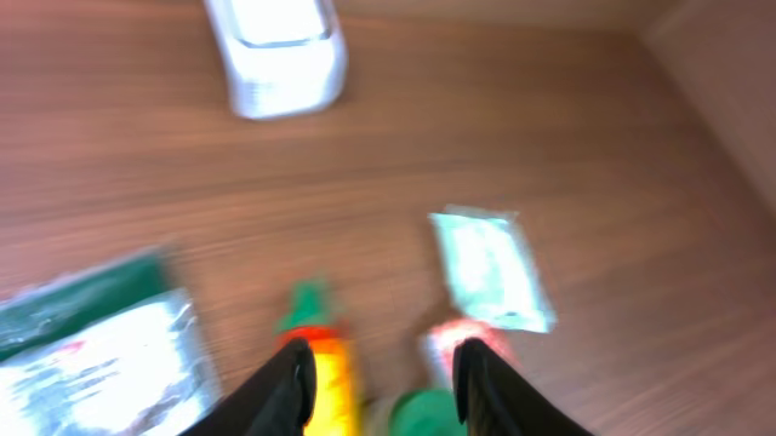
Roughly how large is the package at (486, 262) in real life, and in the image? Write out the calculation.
Real size ≈ 12.5 cm
Endpoints: (465, 209), (512, 328)
Size in pixels = sqrt((512 - 465)^2 + (328 - 209)^2) = 128 px
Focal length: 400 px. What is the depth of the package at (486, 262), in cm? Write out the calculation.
Distance from the camera = focal length * real size / size in pixels = 400 * 12.5 / 128 = 39.1 cm
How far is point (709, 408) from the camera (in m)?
0.397
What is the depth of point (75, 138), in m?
0.310
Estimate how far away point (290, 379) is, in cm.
7.4
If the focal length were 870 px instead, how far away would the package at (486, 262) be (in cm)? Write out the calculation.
Distance from the camera = focal length * real size / size in pixels = 870 * 12.5 / 128 = 85.0 cm
